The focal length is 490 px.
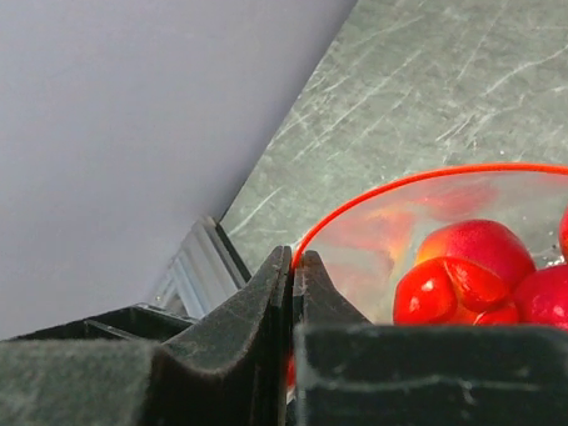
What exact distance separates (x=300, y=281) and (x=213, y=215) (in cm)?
59.6

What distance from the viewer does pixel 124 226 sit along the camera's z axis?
647 mm

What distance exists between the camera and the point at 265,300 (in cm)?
9.8

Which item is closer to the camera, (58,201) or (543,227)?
(543,227)

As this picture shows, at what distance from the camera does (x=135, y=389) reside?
0.107ft

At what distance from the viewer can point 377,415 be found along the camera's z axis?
0.032 meters

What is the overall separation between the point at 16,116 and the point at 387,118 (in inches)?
14.74

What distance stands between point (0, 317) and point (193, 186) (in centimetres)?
29.0

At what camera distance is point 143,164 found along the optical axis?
0.606 meters

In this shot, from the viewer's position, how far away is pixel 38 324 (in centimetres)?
67.6

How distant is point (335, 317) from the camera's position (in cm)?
8.8

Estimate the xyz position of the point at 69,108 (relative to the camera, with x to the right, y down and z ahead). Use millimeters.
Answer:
(-225, -111, 528)

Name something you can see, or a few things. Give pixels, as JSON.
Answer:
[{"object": "unsealed zipper", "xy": [469, 170]}]

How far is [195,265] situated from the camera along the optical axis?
0.680 m

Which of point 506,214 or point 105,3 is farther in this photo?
point 105,3

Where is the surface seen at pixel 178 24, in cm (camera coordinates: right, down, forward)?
(-11.2, -20.1, 52.5)

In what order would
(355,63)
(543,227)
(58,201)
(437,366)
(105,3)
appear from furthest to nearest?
1. (58,201)
2. (355,63)
3. (105,3)
4. (543,227)
5. (437,366)

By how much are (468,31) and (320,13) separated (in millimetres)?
210
